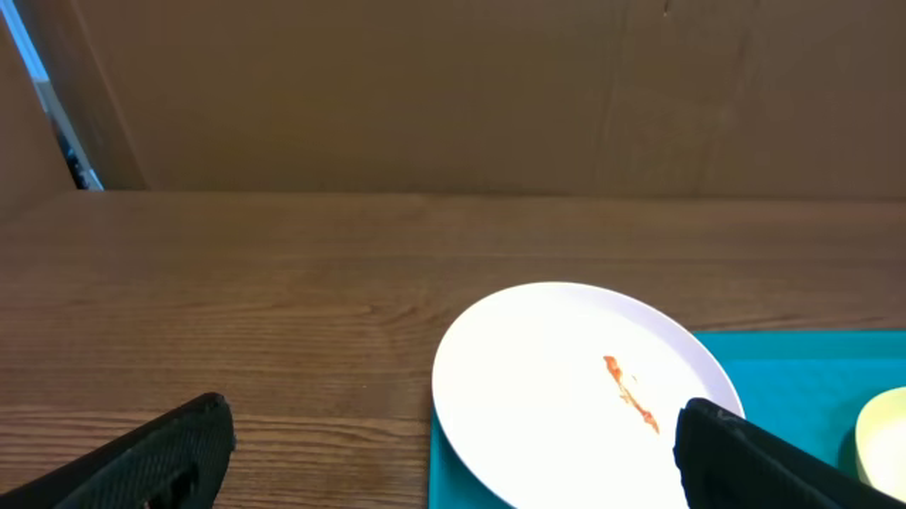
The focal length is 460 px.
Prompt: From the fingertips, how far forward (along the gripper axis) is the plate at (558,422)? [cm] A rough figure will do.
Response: 14 cm

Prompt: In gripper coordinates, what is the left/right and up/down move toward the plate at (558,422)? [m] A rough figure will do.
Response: Right: 0.06 m, down: 0.15 m

